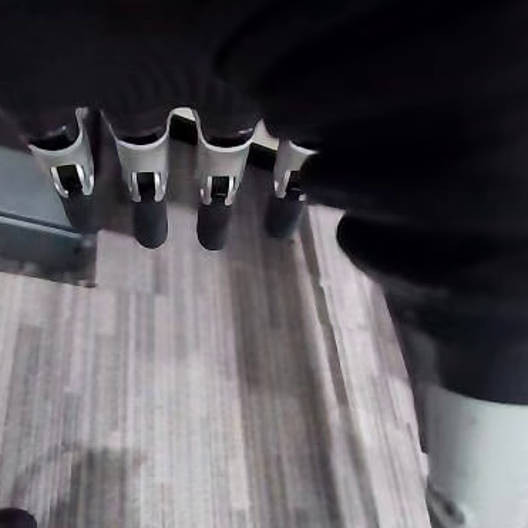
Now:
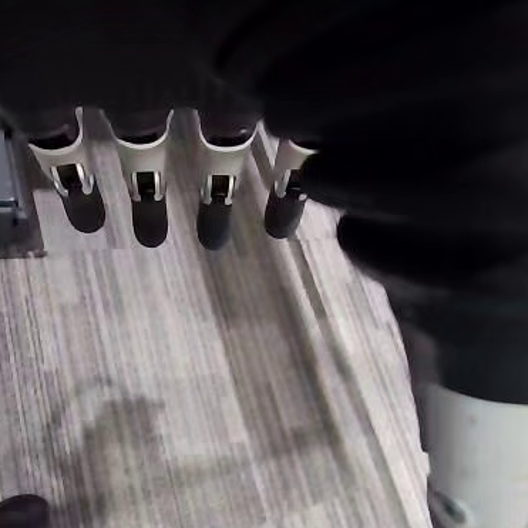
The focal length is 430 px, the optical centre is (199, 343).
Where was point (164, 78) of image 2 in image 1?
on the gripper
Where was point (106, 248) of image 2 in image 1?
[150, 292]
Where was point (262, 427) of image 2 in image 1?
[265, 500]
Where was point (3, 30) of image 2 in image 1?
on the gripper
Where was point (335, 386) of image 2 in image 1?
[346, 476]
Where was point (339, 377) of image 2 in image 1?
[352, 468]
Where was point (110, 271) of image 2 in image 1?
[150, 313]
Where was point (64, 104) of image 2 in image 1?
on the gripper
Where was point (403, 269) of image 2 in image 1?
on the gripper
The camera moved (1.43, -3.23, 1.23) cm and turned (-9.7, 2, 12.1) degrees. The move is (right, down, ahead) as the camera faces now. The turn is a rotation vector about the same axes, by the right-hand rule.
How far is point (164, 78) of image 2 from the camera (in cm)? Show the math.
Match in image 1: it moves with the camera, so can't triangulate
Depth ≈ 7.2 cm
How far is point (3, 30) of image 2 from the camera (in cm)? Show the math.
Match in image 1: it moves with the camera, so can't triangulate
Depth ≈ 6.7 cm
